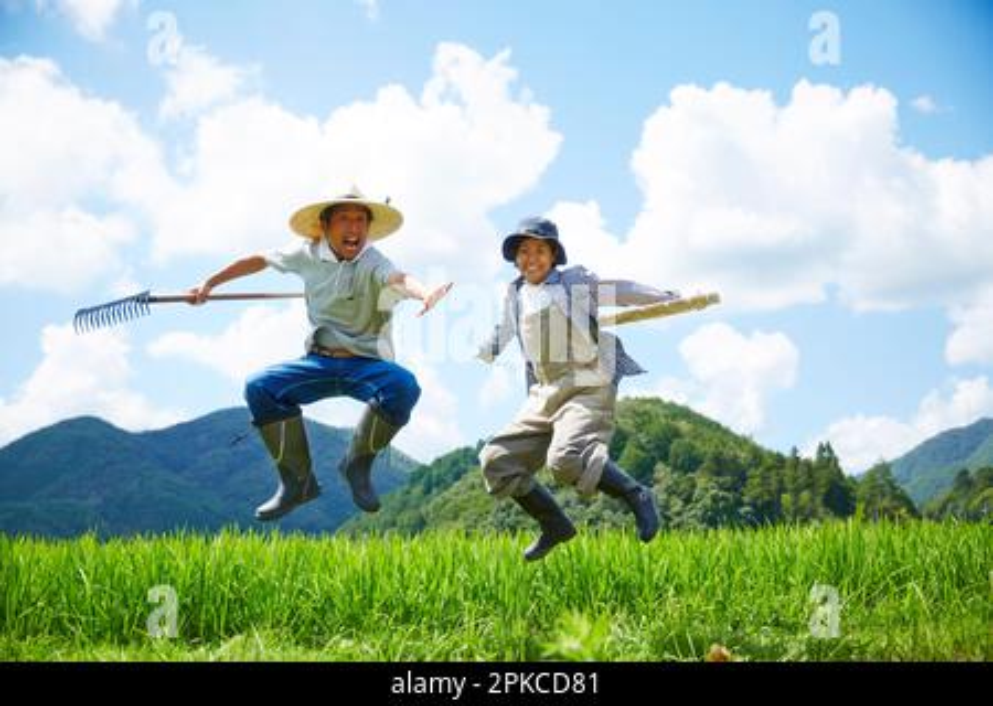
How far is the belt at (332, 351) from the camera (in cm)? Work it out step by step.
Opposite edges: (311, 347), (355, 355)
Actual span ≈ 22.3 cm
Span in pixels = √((355 − 311)² + (355 − 347)²) = 45 px
Focal length ≈ 1110 px
Depth = focal length × actual span / span in pixels = 1110 × 22.3 / 45 = 550.1 cm
